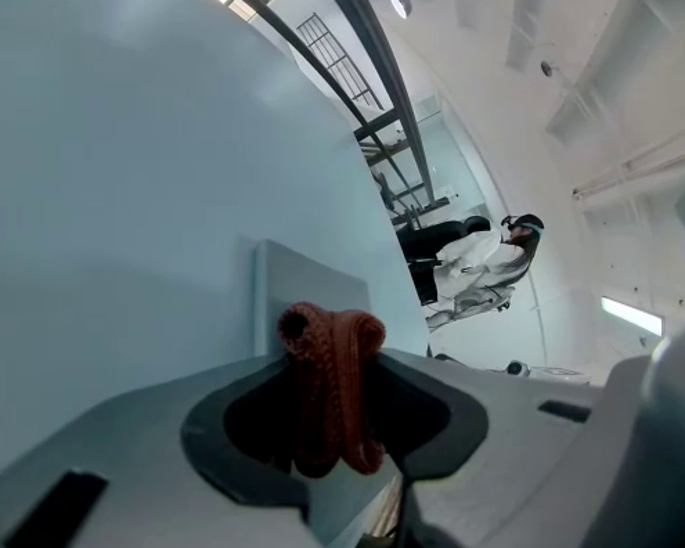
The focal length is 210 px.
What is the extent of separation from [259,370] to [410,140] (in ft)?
4.679

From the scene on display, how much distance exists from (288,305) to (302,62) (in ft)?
21.764

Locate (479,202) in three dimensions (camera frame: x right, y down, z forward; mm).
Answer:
(3179, -1556, 4193)

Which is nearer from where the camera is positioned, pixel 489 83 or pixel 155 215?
pixel 155 215

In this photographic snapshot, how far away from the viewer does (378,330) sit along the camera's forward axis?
0.298 feet

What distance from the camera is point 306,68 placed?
12.334 feet

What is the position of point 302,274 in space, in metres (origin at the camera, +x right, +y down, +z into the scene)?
(-0.031, 0.001, 0.158)

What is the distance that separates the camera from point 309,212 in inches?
8.99

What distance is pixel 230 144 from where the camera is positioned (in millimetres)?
145

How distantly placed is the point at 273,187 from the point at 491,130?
4442mm

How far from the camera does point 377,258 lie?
0.393 m

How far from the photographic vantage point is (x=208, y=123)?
0.126 metres

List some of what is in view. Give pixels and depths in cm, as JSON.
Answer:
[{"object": "cloth", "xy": [331, 384], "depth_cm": 8.0}, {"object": "notebook", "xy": [299, 291], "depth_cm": 15.0}]

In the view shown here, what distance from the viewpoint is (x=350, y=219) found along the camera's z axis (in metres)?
0.339

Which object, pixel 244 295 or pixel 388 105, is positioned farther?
pixel 388 105

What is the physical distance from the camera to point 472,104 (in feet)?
9.072

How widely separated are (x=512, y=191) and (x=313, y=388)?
4231 millimetres

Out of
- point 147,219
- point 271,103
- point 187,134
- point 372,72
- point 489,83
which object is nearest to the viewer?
point 147,219
